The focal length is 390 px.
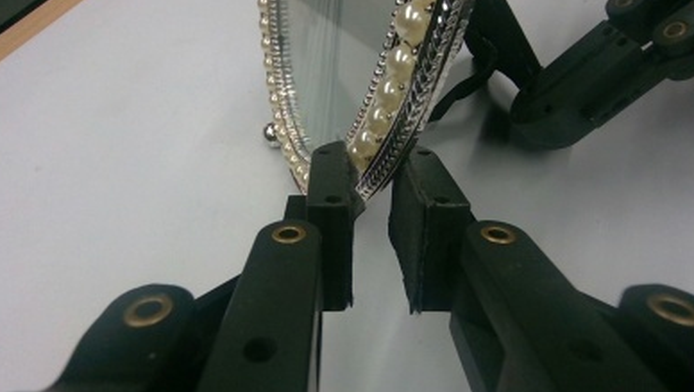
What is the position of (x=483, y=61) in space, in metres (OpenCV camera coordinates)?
(0.053, -0.053, 0.151)

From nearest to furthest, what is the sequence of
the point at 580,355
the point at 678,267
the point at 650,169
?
the point at 580,355, the point at 678,267, the point at 650,169

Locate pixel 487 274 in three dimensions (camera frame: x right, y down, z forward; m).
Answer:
(0.024, 0.014, 0.067)

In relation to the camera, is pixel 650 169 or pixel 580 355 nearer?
pixel 580 355

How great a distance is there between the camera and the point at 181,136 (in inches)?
8.10

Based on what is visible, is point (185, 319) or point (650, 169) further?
point (650, 169)

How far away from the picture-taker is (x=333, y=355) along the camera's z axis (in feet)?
0.433

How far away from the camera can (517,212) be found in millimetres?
150

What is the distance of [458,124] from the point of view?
0.589 ft

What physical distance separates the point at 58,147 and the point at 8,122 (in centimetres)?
5.6

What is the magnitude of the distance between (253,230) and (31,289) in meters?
0.100

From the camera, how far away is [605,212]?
5.68 inches

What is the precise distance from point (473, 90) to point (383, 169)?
91 mm

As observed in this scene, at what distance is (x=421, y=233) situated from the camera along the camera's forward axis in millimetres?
84

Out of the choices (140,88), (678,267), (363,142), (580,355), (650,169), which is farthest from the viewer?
(140,88)

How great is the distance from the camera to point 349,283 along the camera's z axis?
0.090 m

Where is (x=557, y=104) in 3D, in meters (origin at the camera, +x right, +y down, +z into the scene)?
(0.070, -0.030, 0.128)

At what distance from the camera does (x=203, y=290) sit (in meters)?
0.152

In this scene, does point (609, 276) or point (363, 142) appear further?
point (609, 276)

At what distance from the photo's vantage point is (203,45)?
25.4 cm

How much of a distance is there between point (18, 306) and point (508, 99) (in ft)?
0.772

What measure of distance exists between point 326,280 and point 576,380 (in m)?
0.052

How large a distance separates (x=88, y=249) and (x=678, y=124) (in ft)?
0.853
